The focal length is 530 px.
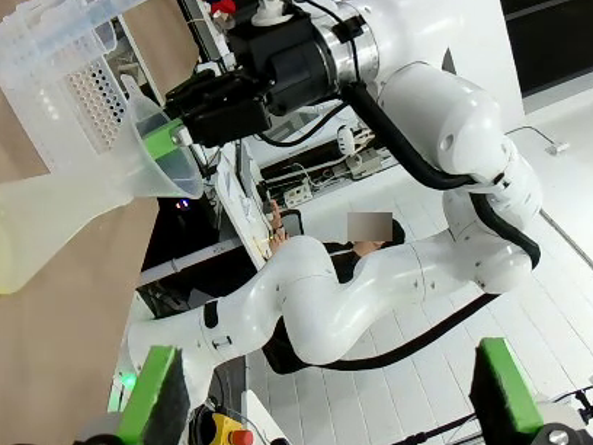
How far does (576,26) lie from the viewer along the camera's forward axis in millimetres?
4699

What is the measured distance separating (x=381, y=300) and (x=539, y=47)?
4.98 meters

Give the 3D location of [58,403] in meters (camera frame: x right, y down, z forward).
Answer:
(-0.237, 0.179, 0.464)

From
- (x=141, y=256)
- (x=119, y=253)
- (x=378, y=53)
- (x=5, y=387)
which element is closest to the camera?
(x=5, y=387)

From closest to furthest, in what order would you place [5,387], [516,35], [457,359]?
1. [5,387]
2. [457,359]
3. [516,35]

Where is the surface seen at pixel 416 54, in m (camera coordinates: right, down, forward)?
(0.117, -0.165, 0.490)

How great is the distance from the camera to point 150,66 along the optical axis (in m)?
1.72

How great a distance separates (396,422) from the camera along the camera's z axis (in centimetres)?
292.9

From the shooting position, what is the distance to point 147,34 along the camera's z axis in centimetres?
183.7

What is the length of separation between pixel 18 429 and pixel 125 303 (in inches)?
12.44

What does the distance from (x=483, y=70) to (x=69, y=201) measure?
4971 millimetres

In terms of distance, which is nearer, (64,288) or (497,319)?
(64,288)

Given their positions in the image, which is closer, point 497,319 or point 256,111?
point 256,111

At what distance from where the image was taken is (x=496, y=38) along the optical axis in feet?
15.01

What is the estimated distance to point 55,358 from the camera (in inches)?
19.45

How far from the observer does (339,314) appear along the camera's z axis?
0.82 metres

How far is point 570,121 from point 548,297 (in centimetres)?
229.6

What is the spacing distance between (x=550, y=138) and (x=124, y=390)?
4.63 meters

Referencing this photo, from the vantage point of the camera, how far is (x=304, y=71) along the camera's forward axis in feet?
1.47

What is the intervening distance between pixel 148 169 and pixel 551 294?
3.33 m

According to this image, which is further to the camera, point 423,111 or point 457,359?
point 457,359

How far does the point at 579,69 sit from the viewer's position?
496.2 centimetres

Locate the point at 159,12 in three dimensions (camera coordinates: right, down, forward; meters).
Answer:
(-0.612, -0.912, 2.128)
